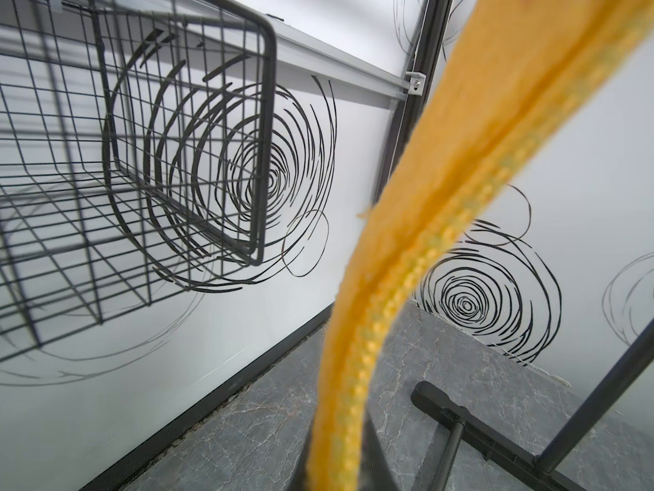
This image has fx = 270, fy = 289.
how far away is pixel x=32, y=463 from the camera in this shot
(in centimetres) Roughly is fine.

26 centimetres.

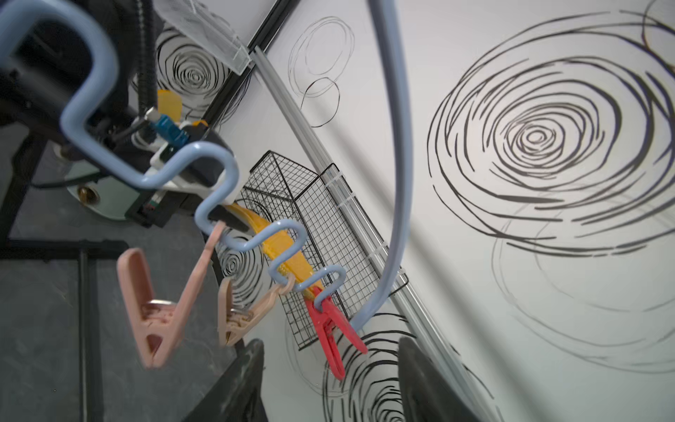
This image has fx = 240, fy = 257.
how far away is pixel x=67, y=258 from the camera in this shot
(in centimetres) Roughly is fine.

41 centimetres.

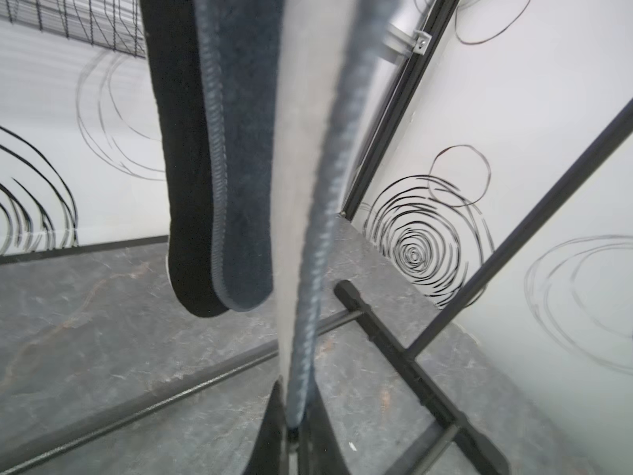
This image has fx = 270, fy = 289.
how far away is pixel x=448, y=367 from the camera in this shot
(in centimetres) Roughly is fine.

46 centimetres.

